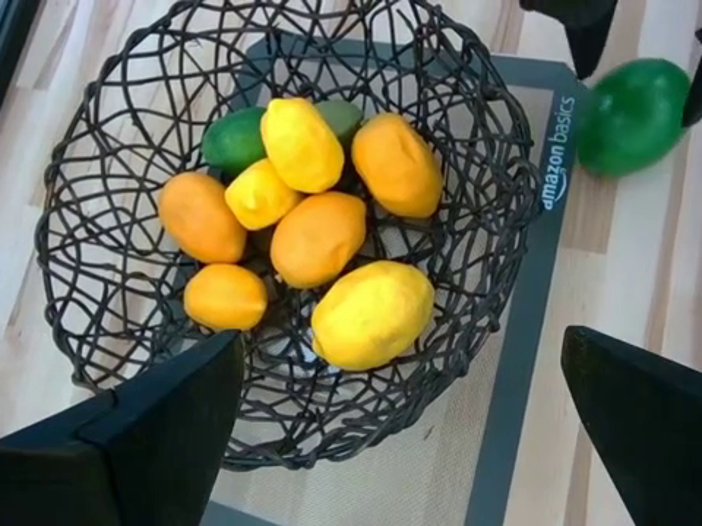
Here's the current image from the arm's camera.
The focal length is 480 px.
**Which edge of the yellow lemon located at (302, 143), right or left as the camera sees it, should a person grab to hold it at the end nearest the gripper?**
right

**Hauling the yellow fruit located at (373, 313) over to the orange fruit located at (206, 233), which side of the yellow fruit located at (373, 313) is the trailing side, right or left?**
right

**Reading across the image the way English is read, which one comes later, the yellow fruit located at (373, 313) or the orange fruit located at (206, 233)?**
the yellow fruit

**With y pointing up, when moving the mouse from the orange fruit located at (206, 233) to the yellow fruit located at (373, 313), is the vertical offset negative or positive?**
negative

